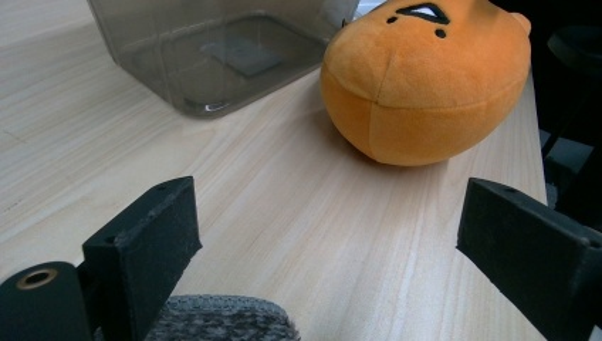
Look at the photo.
Tell me: pixel (41,283) or pixel (94,121), which is nearer the camera? Answer: pixel (41,283)
Depth of pixel (436,240) minus depth of pixel (489,253)? Roughly is fine. Answer: 12 centimetres
Which of pixel (44,46) or pixel (463,276) is the shorter distance from the camera? Answer: pixel (463,276)
Give me the direct distance from pixel (94,121) to pixel (209,291). Roughly is fine. Answer: 15 centimetres
How far is pixel (209,291) from me, looking through this camera? Roughly is fine. Answer: 15 centimetres
how far pixel (41,283) from pixel (436,240)
Roughly is fine. Answer: 18 centimetres
Distance, pixel (463,276) to pixel (489,253)? Roughly is fine. Answer: 12 centimetres
